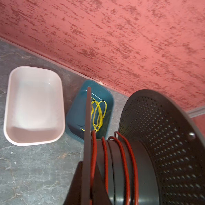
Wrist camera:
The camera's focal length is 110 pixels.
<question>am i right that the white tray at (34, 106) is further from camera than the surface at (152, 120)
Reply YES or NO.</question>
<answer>YES</answer>
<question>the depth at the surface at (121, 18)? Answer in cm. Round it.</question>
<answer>about 38 centimeters</answer>
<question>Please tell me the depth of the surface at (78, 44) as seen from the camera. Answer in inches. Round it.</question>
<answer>about 18 inches</answer>
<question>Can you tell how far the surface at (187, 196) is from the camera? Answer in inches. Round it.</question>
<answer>about 3 inches</answer>
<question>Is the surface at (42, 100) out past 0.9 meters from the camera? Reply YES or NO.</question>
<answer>NO</answer>
